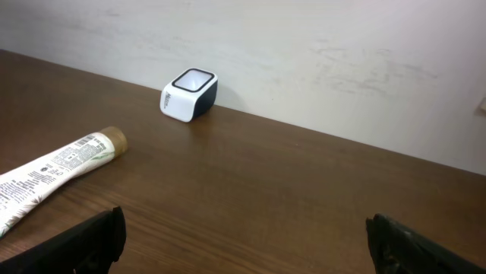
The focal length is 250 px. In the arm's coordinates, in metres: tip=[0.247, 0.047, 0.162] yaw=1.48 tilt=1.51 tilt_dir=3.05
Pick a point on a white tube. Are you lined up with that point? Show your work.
White tube: at (29, 183)
Where the gripper would land if lowered straight down: below the image
Offset right in the image ≈ -0.220 m
Offset up in the image ≈ 0.145 m
Image right, in the arm's axes = (cos(yaw), sin(yaw)) = (cos(1.48), sin(1.48)) = (0.091, 0.996)
Image up, in the arm's axes = (-sin(yaw), cos(yaw)) = (-0.996, 0.091)
Move = offset right · image right + offset up · image up = -0.220 · (0.091, 0.996) + 0.145 · (-0.996, 0.091) = (-0.164, -0.206) m
New position = tip + move = (0.247, 0.047) + (-0.164, -0.206) = (0.083, -0.159) m
Length of the move = √((-0.164)² + (-0.206)²) = 0.263 m
Lined up (within 0.02 m)? 0.263 ≥ 0.02, so no
